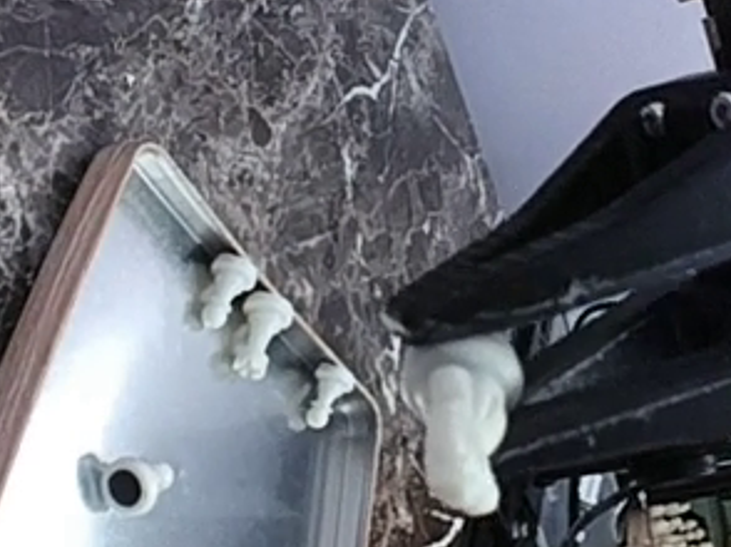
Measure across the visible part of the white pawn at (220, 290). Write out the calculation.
Actual size ≈ 2.3 cm
Opposite edges: (201, 314), (245, 260)
Apparent size = sqrt((245 - 201)^2 + (314 - 260)^2) = 70 px
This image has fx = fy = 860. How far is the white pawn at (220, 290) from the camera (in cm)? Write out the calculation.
Depth = focal length * actual size / apparent size = 860 * 2.3 / 70 = 28.3 cm
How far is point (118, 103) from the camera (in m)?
0.252
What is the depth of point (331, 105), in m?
0.404
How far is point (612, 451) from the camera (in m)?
0.117
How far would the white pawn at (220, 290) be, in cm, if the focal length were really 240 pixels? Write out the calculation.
Depth = focal length * actual size / apparent size = 240 * 2.3 / 70 = 7.9 cm
